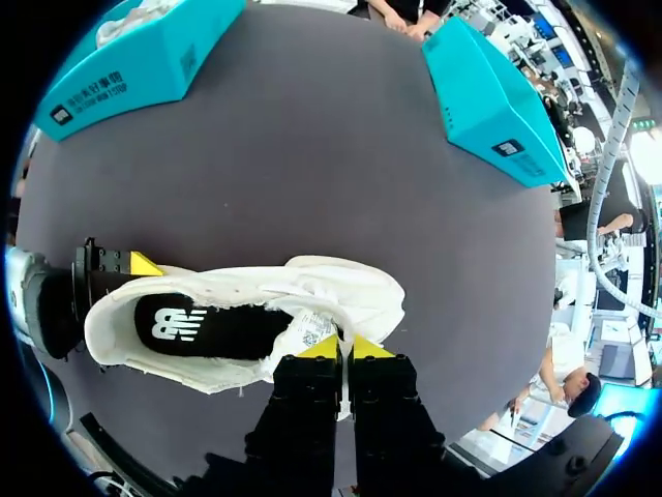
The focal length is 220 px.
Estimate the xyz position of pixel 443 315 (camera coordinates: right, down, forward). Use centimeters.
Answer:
(14.5, 9.0, 29.4)

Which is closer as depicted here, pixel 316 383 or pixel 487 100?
pixel 316 383

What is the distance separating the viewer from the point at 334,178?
0.238 metres

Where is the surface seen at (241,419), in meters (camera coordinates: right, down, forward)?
(-0.131, 0.207, 0.191)

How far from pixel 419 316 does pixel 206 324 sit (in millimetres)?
255

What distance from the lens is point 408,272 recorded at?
27.1 cm

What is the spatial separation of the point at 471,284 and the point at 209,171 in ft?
1.320

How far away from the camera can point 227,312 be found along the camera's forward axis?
0.157 metres

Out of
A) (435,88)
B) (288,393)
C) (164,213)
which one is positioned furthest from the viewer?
(435,88)

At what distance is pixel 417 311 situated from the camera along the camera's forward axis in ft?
0.907

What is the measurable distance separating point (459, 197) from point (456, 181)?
0.026 metres

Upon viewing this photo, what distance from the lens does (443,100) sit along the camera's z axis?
298 mm

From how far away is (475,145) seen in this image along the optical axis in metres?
0.299

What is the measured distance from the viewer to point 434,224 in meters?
0.289

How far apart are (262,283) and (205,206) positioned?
11.4 cm

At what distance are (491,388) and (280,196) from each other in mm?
596

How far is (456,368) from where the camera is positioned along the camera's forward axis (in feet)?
1.022

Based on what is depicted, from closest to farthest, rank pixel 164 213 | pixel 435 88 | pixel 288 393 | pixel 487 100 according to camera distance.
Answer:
pixel 288 393
pixel 164 213
pixel 487 100
pixel 435 88

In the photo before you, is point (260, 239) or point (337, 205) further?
point (337, 205)

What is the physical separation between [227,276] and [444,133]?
380 mm

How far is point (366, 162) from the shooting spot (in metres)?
0.252

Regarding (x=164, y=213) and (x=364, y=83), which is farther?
(x=364, y=83)

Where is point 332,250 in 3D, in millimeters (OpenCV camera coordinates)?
(-15, -5, 236)
